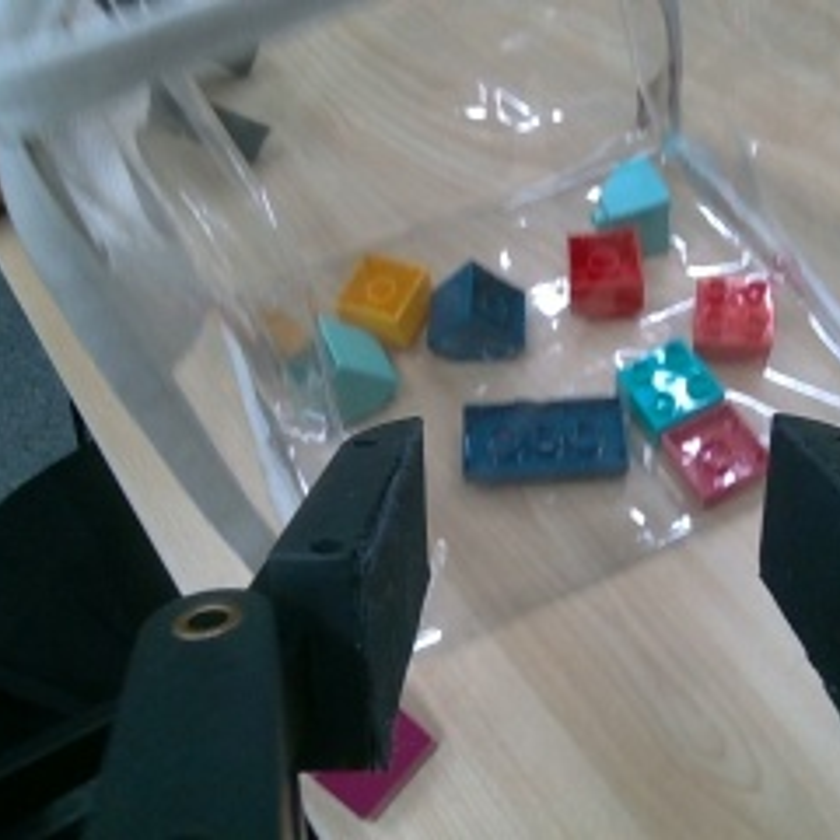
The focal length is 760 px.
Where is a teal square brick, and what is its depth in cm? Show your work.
Location: (673, 390)
Endpoints: (632, 407), (706, 366)
Apparent size = √((706 − 632)² + (407 − 366)²) = 85 px
True size ≈ 3.3 cm
Depth = focal length × true size ÷ apparent size = 760 × 3.3 ÷ 85 = 29.5 cm
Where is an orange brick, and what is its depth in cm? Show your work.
Location: (390, 288)
Endpoints: (350, 278), (425, 315)
Apparent size = √((425 − 350)² + (315 − 278)²) = 84 px
True size ≈ 3.6 cm
Depth = focal length × true size ÷ apparent size = 760 × 3.6 ÷ 84 = 32.6 cm
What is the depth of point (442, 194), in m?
0.39
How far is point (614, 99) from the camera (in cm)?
41.7
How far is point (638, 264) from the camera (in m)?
0.32
